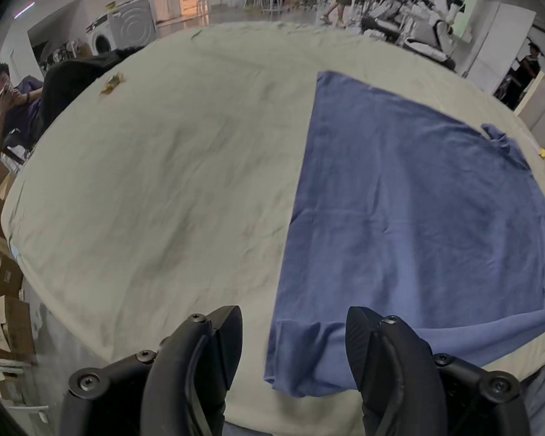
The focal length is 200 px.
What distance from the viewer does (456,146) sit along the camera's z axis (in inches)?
9.56

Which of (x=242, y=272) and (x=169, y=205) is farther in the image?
(x=169, y=205)

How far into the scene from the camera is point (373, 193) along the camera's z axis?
0.195 meters

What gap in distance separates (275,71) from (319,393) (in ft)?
1.539

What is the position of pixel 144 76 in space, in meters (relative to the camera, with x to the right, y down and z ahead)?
(-0.339, -0.357, 0.375)

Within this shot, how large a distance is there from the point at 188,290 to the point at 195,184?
107mm

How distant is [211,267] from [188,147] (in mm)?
153

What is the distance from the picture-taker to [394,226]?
0.177m

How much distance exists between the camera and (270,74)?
12.64 inches

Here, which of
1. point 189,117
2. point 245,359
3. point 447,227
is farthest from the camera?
point 189,117

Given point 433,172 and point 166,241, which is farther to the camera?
point 433,172

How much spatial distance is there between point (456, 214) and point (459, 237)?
32mm

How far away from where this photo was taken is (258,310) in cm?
14.9

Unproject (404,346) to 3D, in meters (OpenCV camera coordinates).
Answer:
(0.048, 0.049, 0.055)

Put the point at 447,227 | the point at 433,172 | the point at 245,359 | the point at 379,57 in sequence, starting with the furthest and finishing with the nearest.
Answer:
1. the point at 379,57
2. the point at 433,172
3. the point at 447,227
4. the point at 245,359

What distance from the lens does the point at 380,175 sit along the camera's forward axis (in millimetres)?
206

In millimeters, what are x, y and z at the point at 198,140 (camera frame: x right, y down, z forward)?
(-95, -97, 235)

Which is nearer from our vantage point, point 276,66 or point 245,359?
point 245,359

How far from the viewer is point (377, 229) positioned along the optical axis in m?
0.176

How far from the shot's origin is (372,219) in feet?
0.595

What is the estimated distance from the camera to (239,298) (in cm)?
15.3

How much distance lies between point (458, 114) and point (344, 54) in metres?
0.335

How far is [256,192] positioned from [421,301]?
19.1 cm
